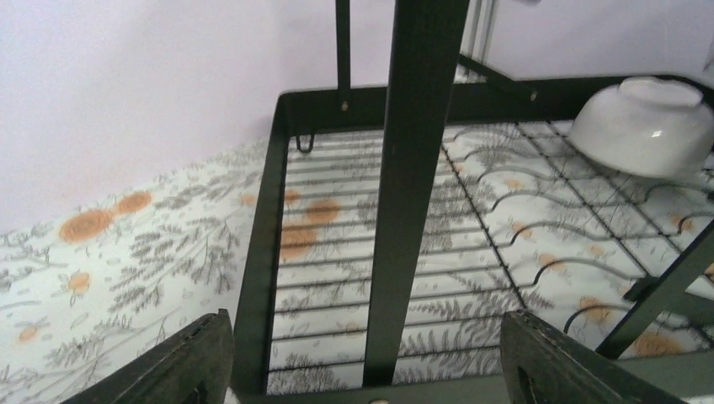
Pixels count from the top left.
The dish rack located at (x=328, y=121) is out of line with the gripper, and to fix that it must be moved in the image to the right.
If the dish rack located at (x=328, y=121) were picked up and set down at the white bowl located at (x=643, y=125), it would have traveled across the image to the right.
